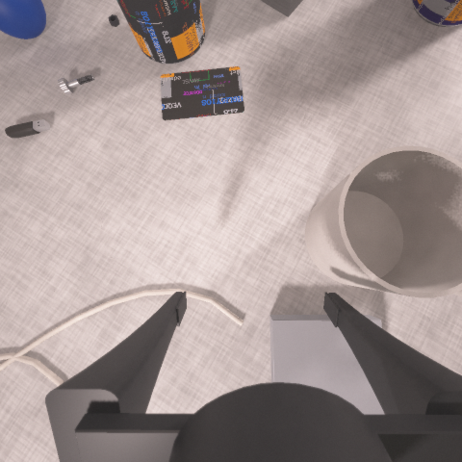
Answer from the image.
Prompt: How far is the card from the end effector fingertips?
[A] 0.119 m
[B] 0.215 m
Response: B

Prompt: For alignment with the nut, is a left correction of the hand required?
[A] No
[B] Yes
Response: B

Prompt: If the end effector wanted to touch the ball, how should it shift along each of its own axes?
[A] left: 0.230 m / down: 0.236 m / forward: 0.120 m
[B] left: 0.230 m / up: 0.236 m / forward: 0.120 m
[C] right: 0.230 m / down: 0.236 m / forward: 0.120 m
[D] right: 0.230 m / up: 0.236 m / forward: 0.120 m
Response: B

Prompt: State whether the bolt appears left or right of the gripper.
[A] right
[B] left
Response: B

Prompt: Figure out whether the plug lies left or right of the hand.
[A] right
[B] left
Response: B

